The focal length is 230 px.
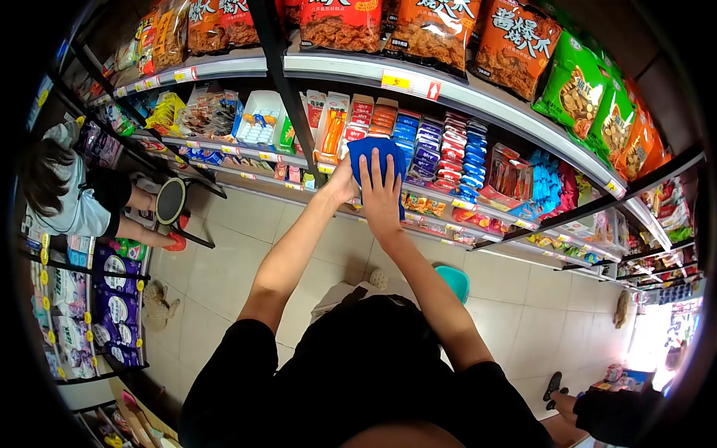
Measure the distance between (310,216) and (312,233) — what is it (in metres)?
0.029

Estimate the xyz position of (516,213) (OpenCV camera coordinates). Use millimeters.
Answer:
(533, -23, 674)

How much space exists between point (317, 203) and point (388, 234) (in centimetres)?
13.9

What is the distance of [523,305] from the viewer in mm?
1347

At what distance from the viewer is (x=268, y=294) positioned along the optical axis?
0.979 feet

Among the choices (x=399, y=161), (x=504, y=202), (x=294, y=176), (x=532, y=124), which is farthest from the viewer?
(x=294, y=176)

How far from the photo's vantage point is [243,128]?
0.714m

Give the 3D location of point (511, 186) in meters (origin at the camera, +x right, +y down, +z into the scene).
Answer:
(0.440, -0.101, 0.576)

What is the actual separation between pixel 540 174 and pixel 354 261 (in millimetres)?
1090

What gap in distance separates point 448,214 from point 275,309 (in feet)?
2.842

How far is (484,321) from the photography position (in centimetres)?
123.1

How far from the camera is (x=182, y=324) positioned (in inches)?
47.83

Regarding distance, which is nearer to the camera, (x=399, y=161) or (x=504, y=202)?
(x=399, y=161)

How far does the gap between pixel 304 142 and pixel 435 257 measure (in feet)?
3.674

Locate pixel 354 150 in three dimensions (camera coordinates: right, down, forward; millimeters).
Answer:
(-19, -137, 435)

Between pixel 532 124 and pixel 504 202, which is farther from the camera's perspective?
pixel 504 202

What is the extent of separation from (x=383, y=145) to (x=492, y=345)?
1469mm

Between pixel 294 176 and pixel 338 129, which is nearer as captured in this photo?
pixel 338 129

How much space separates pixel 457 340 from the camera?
0.956 ft

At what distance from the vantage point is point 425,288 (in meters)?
0.347

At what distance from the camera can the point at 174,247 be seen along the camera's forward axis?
1.278 m

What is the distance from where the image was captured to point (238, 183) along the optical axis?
1419 mm

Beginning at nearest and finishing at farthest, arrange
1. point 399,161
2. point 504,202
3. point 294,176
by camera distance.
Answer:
point 399,161 < point 504,202 < point 294,176
